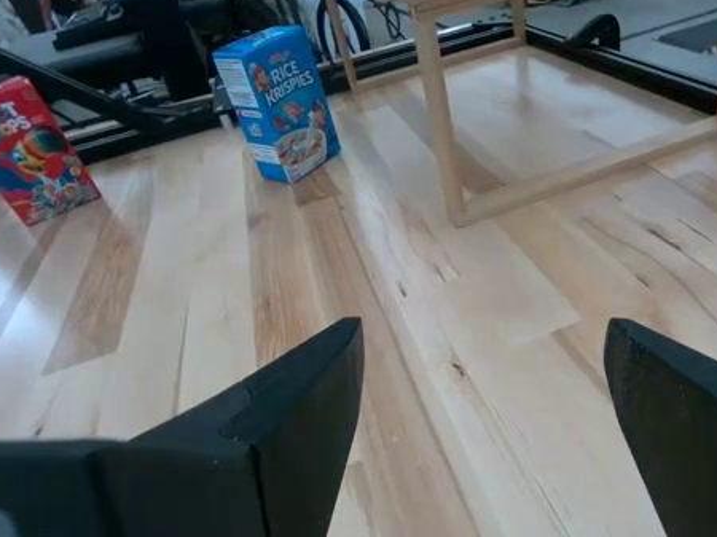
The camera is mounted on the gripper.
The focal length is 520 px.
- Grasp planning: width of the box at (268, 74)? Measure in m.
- 0.083 metres
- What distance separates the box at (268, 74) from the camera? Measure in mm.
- 439 millimetres
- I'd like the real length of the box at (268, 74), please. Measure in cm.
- 12.8 centimetres
